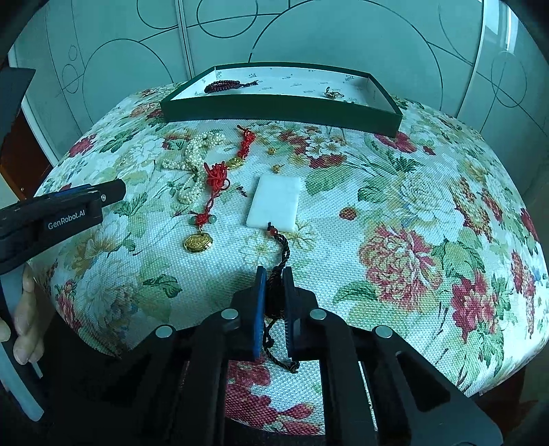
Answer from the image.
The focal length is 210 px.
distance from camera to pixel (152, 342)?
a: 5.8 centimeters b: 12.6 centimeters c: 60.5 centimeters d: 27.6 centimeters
a
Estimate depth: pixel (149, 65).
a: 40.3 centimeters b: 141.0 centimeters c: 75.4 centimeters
a
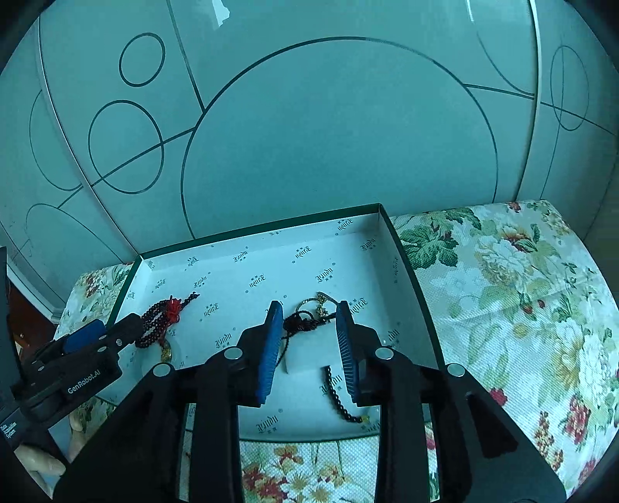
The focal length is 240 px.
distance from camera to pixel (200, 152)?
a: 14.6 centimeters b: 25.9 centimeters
b
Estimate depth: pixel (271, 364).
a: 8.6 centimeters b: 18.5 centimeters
a
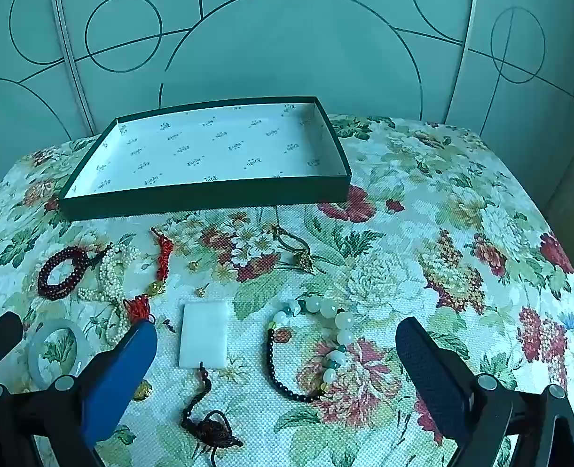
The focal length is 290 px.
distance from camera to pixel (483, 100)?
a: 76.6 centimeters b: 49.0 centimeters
b
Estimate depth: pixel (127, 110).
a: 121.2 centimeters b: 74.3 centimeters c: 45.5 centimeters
c
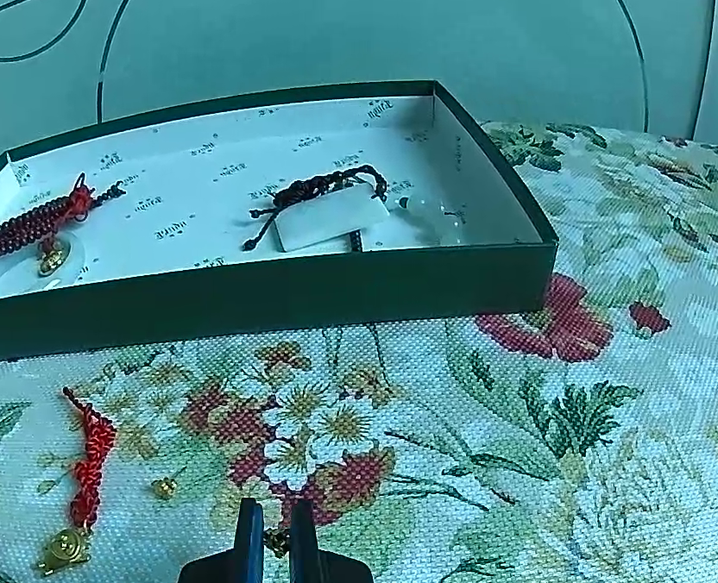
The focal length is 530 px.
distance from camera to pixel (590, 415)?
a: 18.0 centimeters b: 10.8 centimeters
a
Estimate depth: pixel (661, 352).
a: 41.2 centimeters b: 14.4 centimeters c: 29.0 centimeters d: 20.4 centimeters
d
